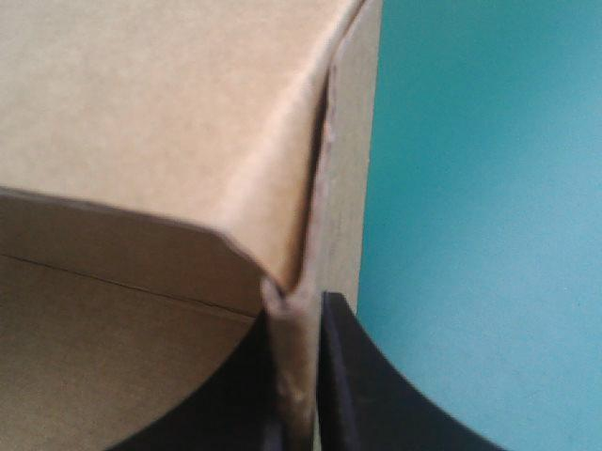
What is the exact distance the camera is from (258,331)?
0.096m

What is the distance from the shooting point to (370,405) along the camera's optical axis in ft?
0.234

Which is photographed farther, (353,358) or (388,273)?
(388,273)

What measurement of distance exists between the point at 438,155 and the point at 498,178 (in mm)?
36

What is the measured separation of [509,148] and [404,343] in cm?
13.2

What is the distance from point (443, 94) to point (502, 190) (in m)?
0.079

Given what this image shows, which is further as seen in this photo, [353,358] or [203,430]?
[353,358]

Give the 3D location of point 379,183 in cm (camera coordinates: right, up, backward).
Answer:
(4.8, 1.2, -28.3)

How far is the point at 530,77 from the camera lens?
11.80 inches

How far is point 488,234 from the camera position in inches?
10.02

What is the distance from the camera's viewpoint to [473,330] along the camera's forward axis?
23.2cm

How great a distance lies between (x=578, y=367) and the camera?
0.215 metres

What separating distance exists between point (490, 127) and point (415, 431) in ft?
0.844

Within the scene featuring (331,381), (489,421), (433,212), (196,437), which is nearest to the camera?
(196,437)

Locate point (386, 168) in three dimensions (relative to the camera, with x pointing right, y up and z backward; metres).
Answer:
(0.053, 0.022, -0.287)

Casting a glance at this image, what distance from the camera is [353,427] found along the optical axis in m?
0.065

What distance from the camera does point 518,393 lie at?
8.46 inches

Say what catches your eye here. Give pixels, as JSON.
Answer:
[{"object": "folded board", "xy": [141, 113]}]
